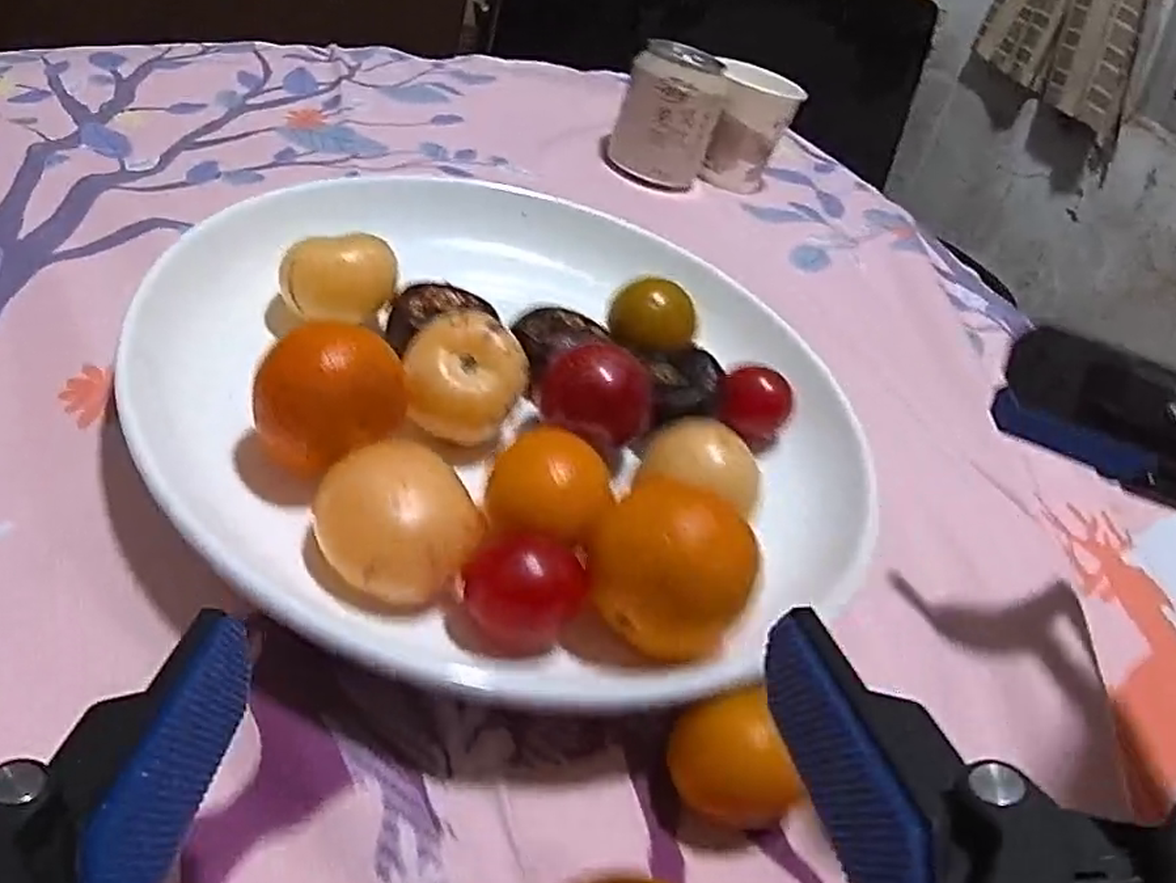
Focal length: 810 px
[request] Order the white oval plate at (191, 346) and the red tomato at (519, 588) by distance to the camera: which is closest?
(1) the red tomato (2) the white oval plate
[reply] 1
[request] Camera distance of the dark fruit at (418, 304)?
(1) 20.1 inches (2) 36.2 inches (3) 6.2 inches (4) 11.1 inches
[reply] 4
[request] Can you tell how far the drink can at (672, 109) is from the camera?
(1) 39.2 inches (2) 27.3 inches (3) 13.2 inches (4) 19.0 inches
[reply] 4
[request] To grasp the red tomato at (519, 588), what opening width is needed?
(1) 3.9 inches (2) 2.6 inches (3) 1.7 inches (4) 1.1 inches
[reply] 4
